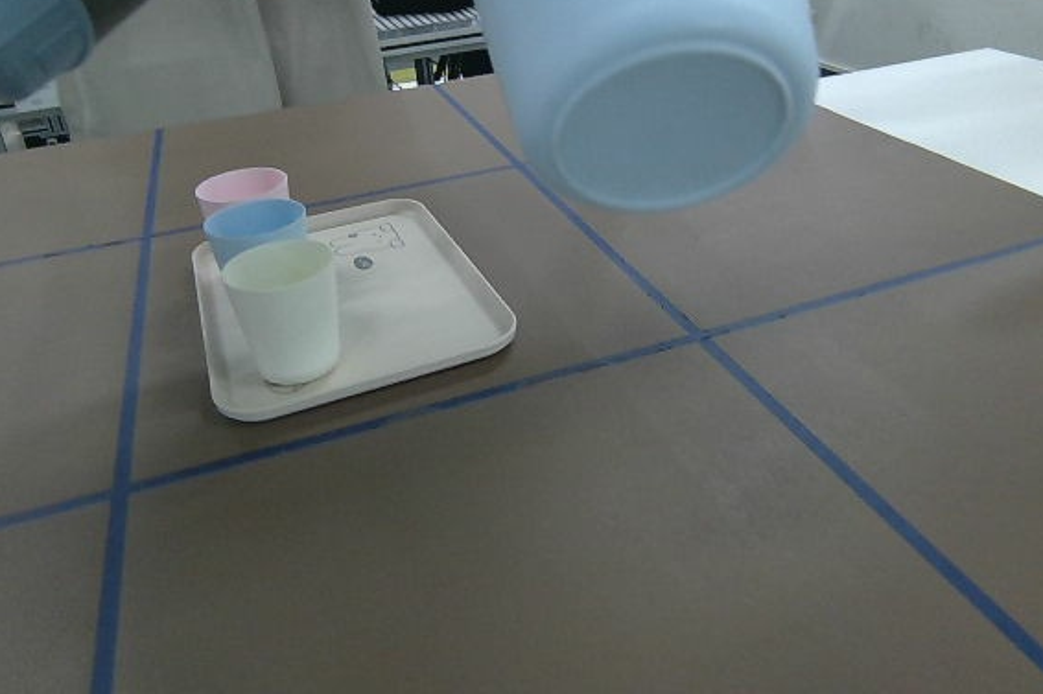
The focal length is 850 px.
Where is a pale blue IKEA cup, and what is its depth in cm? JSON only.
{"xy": [242, 225], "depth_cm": 67.3}
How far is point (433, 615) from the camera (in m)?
0.416
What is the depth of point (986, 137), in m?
1.215
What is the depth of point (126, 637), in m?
0.418
